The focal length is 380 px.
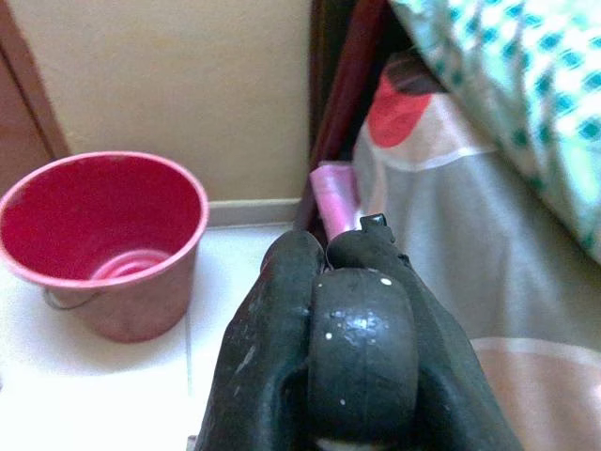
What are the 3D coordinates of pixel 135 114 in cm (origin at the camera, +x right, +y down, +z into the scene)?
(-29.7, -19.0, 69.0)

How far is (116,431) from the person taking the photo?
2.156ft

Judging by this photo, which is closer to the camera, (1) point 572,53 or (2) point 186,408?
(1) point 572,53

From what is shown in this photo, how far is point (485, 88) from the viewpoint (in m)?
0.358

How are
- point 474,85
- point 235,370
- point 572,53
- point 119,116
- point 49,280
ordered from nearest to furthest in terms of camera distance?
1. point 235,370
2. point 572,53
3. point 474,85
4. point 49,280
5. point 119,116

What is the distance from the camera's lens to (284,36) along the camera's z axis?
0.622 meters

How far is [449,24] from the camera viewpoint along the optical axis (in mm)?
393

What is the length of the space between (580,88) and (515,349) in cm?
21.4

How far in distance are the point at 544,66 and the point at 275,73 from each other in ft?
1.483

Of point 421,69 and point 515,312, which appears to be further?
point 421,69

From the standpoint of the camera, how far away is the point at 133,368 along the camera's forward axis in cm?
72.3

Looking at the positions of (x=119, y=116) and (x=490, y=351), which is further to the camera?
(x=119, y=116)

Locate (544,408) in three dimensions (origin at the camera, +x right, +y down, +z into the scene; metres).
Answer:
(0.190, 0.147, 0.300)

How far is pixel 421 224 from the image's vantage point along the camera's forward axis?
43.2 cm

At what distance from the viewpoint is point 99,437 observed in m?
0.649

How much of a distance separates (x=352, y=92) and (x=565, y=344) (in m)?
0.416

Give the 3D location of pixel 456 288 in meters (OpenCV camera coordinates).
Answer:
(0.157, 0.069, 0.387)

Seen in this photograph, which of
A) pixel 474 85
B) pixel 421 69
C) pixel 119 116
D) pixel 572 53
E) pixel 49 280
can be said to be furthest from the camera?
pixel 119 116

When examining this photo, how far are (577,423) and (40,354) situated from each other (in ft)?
2.664

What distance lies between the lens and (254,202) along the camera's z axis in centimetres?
90.5

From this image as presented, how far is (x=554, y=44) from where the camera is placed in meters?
0.316

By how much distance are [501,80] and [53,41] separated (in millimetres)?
604

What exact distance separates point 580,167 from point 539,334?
13.2 cm
